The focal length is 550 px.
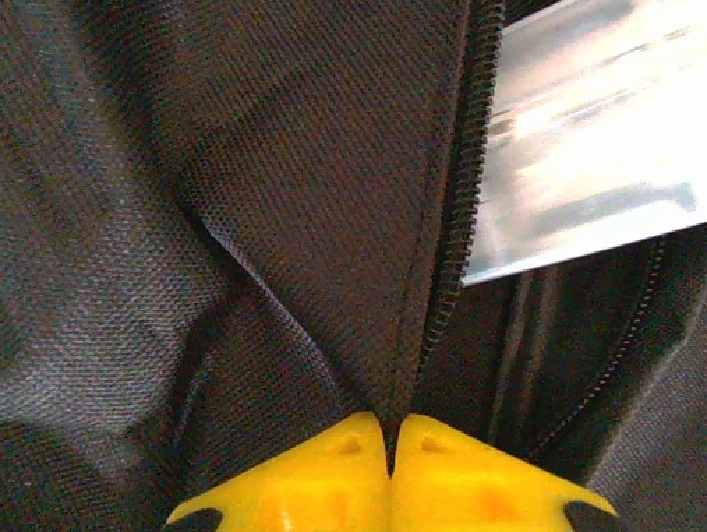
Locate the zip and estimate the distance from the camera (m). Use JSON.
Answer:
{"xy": [460, 187], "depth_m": 0.087}

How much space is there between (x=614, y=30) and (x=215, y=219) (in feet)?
0.24

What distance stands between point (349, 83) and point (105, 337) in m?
0.06

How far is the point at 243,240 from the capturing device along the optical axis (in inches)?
3.80

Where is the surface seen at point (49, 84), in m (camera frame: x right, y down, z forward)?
(-0.051, -0.030, 0.092)

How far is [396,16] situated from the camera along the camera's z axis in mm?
90

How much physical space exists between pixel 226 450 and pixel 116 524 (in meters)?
0.03

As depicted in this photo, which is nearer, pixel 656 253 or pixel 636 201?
pixel 636 201

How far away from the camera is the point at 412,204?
0.09 metres

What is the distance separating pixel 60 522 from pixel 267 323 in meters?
0.06

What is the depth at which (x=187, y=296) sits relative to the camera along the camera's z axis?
0.10m

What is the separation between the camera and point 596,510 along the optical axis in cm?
6.2

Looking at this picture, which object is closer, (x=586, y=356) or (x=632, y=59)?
(x=632, y=59)

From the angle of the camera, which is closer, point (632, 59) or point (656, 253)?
point (632, 59)

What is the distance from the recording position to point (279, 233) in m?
0.10

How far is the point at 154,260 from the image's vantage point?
3.72 inches

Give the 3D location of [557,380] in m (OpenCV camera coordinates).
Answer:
(0.046, 0.026, 0.121)

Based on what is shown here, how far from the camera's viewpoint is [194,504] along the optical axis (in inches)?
2.63
